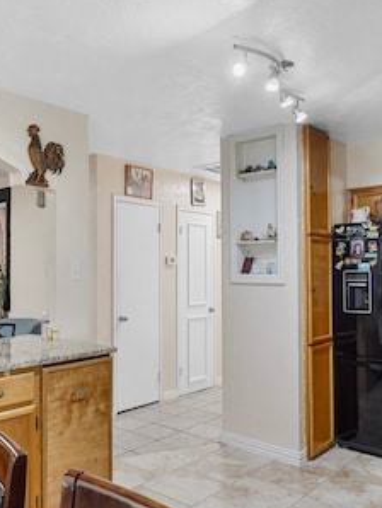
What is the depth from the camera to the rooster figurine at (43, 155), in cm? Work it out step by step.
Edge pixels: (37, 124), (36, 187)
True span across the view ≈ 38.3 cm
Apparent span = √((37 - 36)² + (187 - 124)²) = 63 px
Focal length ≈ 490 px
Depth = focal length · true span / apparent span = 490 · 38.3 / 63 = 297.9 cm
